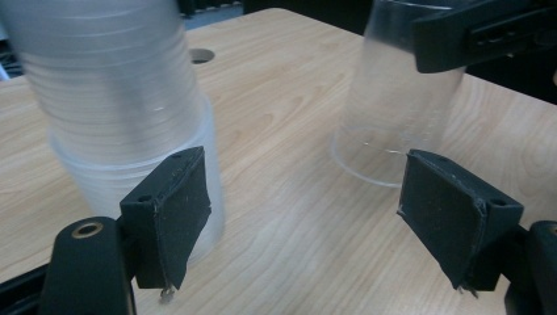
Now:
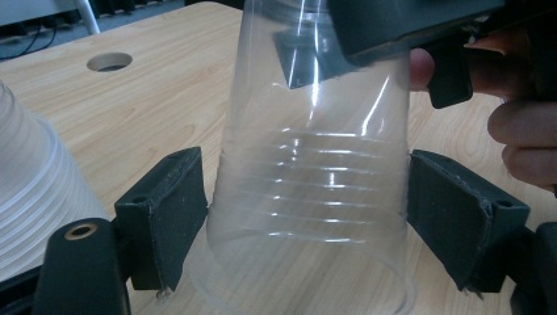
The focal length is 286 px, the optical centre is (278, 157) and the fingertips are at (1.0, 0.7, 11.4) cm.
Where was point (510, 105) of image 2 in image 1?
out of view
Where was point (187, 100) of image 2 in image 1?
[264, 93]
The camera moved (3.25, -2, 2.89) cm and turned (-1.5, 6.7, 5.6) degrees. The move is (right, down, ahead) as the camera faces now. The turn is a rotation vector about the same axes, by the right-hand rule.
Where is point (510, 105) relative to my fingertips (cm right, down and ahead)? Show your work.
Match in image 1: out of view, so can't triangulate
Depth ≈ 12.7 cm
Right of the camera = (x − centre x) × depth ÷ focal length = (510 − 278) × 12.7 ÷ 286 = 10.3 cm
Down from the camera = (y − centre y) × depth ÷ focal length = (105 − 157) × 12.7 ÷ 286 = -2.3 cm
Offset = (right, down, depth) − fingertips = (10.3, -2.3, 12.7) − (1.0, 0.7, 11.4) = (9.3, -3.0, 1.3) cm
Would closing now pinch that exact spot? no
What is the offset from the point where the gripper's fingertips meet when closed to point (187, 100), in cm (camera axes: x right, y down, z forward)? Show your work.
Match in image 1: (264, 93)
Lens distortion: small
Corrected for the turn = (264, 93) rotated by (1.5, -6.7, -5.6) degrees = (223, 88)
Shift in x = 223 − 187 = 36 px
Pixels from centre = 223 − 278 = -55 px
Depth = (focal length × move right − pixels from centre × move ahead) ÷ shift = (286 × 3.25 − (-55) × 2.89) ÷ 36 = (929.5 − (-158.95)) ÷ 36 = 1088.45 ÷ 36 = 30.2 cm
Right of the camera = (x − centre x) × depth ÷ focal length = (187 − 278) × 30.2 ÷ 286 = -9.6 cm
Down from the camera = (y − centre y) × depth ÷ focal length = (100 − 157) × 30.2 ÷ 286 = -6.0 cm
Offset = (right, down, depth) − fingertips = (-9.6, -6.0, 30.2) − (1.0, 0.7, 11.4) = (-10.6, -6.7, 18.8) cm
Would closing now pinch that exact spot? no
